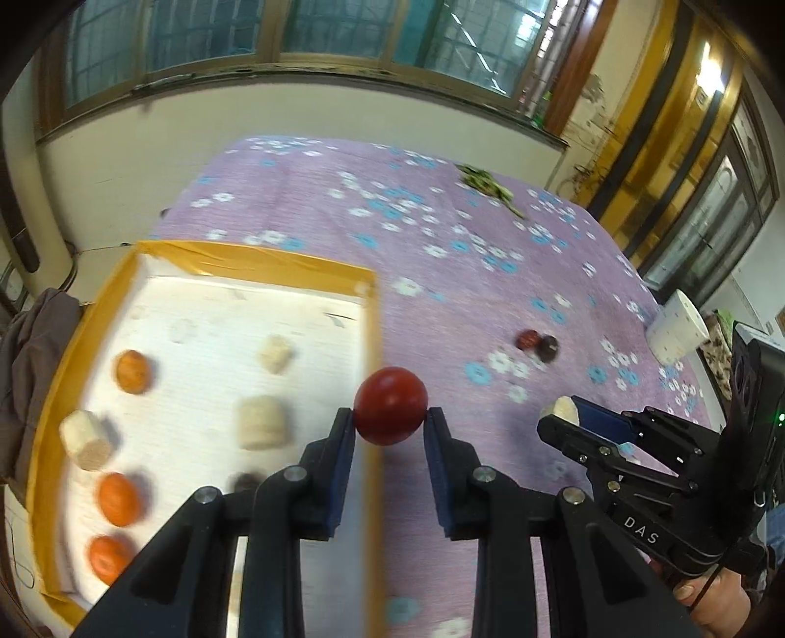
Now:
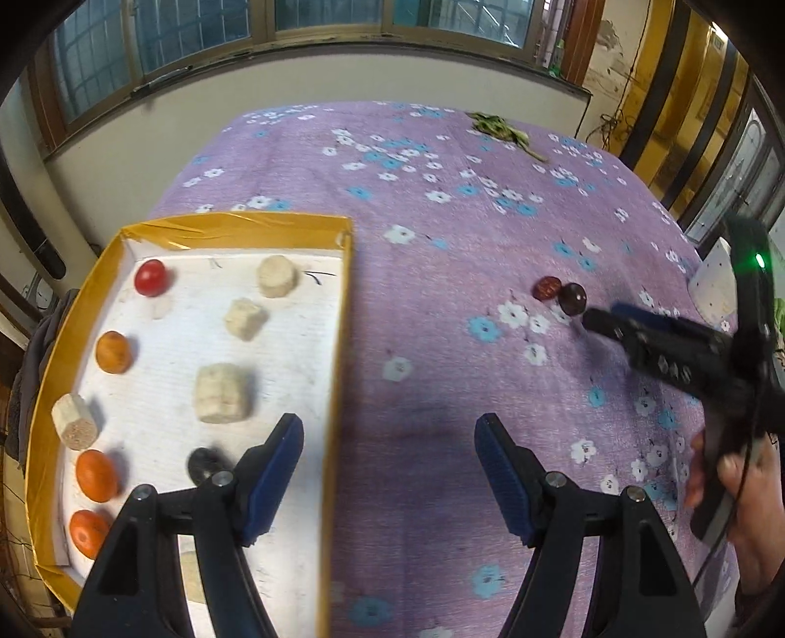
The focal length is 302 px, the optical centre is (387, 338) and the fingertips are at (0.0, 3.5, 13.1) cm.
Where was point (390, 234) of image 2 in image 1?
[398, 285]
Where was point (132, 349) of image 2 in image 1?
[151, 370]
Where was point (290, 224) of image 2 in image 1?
[315, 267]
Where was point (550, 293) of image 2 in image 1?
[529, 343]
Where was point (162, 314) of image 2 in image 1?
[182, 337]
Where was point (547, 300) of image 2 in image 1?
[527, 349]
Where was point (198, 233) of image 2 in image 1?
[221, 262]
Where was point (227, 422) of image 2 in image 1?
[266, 449]
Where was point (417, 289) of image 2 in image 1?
[422, 337]
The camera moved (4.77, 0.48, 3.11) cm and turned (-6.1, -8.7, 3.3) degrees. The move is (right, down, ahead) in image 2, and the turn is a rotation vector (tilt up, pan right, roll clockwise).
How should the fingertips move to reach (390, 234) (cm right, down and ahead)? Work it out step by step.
Same point in image 1: (398, 285)
Lens distortion: small
With the camera's turn undone = (398, 285) rotated by (6.1, 8.7, -3.3) degrees = (441, 248)
Disparity in x = 441 - 390 = 51 px
Pixels from centre = 441 - 387 = 54 px
Depth = (focal length * move right - pixels from centre * move ahead) / disparity = (302 * 4.77 - 54 * 3.11) / 51 = (1440.54 - 167.94) / 51 = 1272.6 / 51 = 25.0 cm
Right of the camera ≈ 0.2 cm
Down from the camera ≈ -8.9 cm
Offset = (right, down, depth) - fingertips = (0.2, -8.9, 25.0) - (0.0, 3.5, 13.1) = (0.2, -12.4, 11.9) cm
Between the fingers? no
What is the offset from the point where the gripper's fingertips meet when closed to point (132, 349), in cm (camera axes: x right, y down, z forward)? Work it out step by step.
Same point in image 1: (151, 370)
Lens distortion: too large to triangulate
Depth by eye ≈ 17.3 cm
Right of the camera ≈ -19.9 cm
Down from the camera ≈ 0.9 cm
Offset = (right, down, depth) - fingertips = (-19.9, 0.9, 17.3) - (0.0, 3.5, 13.1) = (-19.9, -2.6, 4.2) cm
Between the fingers? no
